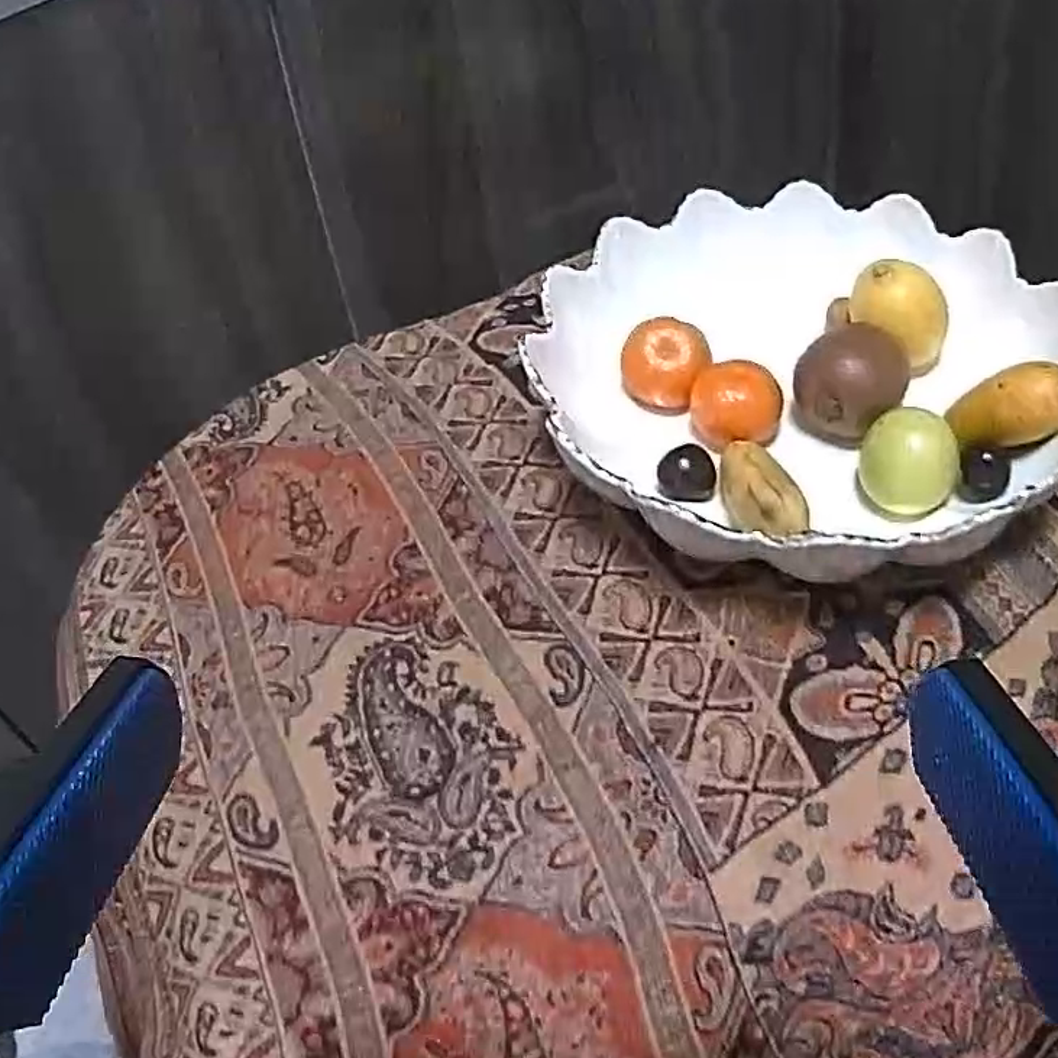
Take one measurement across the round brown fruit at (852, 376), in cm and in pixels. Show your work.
Real size: about 6.4 cm
Opposite edges: (801, 426), (893, 337)
Size in the image = sqrt((893 - 801)^2 + (426 - 337)^2) = 128 px
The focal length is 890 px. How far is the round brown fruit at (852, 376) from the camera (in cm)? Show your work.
Depth = focal length * real size / size in the image = 890 * 6.4 / 128 = 44.5 cm
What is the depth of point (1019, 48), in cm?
51.2
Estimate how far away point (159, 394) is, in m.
0.56
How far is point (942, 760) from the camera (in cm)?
9.8
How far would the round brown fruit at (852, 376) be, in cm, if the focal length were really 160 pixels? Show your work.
Depth = focal length * real size / size in the image = 160 * 6.4 / 128 = 8.0 cm
